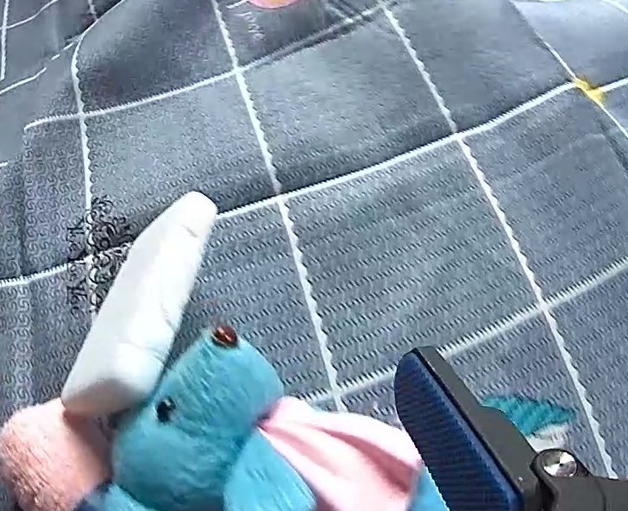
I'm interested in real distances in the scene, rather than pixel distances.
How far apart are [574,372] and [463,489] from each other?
0.528 ft

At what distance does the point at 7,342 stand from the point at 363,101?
0.785 feet

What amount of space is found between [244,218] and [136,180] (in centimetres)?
7.1

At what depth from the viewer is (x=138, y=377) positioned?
17.3 cm

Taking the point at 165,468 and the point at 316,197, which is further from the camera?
the point at 316,197

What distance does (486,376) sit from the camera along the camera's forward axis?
0.225m

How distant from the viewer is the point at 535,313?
23.6 cm

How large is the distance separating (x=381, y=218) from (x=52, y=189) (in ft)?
0.633

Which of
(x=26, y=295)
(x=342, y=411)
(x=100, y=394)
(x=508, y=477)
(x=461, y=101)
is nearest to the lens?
(x=508, y=477)

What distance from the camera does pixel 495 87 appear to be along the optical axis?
0.959 ft

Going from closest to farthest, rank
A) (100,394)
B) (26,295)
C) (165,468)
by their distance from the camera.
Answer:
1. (165,468)
2. (100,394)
3. (26,295)

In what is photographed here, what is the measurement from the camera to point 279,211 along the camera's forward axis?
0.274 metres

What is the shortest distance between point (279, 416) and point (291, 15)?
0.262 m

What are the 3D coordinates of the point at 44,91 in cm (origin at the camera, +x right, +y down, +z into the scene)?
(-18.0, -11.0, 31.3)

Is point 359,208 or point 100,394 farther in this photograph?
point 359,208

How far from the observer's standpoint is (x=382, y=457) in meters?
0.151

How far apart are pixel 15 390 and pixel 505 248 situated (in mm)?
254

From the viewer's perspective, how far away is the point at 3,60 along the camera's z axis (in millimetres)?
398

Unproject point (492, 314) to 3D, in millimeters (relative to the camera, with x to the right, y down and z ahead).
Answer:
(84, 28, 239)

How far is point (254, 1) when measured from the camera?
33.7 cm

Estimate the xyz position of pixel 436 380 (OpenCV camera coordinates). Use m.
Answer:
(0.026, 0.026, 0.108)

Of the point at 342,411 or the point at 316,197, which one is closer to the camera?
the point at 342,411

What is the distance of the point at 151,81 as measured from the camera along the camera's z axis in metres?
0.321
